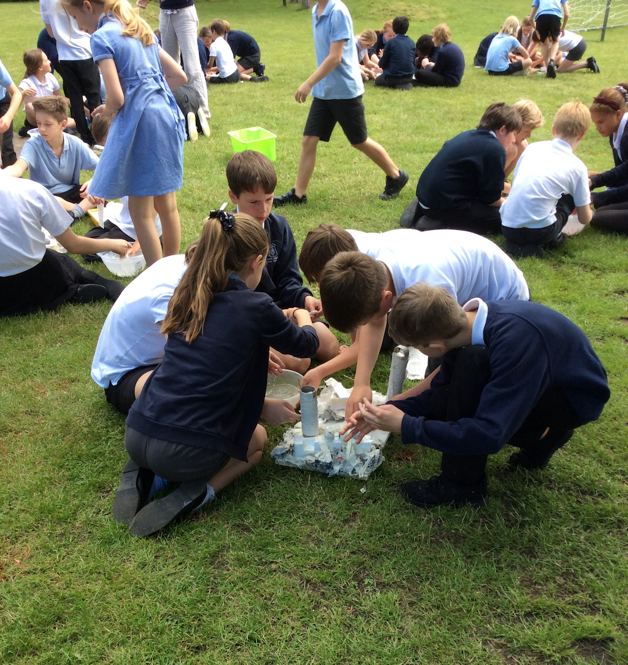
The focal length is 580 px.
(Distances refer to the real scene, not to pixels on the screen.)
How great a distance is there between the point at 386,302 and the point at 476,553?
3.21 ft

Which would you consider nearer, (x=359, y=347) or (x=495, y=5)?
(x=359, y=347)

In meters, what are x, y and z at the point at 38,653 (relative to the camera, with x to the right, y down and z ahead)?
(-0.87, 1.01, 1.84)

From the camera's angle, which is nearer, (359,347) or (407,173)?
(359,347)

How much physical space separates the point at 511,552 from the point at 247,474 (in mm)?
1083

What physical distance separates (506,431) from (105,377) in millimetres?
1801

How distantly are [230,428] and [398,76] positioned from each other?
8778 millimetres

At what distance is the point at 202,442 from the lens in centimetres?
214

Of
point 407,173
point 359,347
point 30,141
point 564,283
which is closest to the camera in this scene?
point 359,347

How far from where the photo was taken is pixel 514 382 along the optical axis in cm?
185

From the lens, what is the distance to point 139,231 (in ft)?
12.5

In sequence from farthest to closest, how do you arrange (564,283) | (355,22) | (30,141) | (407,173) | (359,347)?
(355,22)
(407,173)
(30,141)
(564,283)
(359,347)

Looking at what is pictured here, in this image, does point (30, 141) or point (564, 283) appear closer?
point (564, 283)

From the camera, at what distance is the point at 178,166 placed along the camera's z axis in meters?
3.74

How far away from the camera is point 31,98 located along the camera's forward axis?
6.79 meters

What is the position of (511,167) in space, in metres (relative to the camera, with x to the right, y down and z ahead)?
(1.70, -1.42, 5.02)

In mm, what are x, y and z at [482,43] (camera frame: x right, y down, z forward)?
(3280, -5619, 11359)

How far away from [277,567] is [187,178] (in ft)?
15.1

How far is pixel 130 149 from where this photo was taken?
3.58 metres

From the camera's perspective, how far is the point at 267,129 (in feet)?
24.6

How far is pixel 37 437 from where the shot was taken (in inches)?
107

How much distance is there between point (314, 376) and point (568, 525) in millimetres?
1183

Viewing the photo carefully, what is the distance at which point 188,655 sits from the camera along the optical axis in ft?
5.98
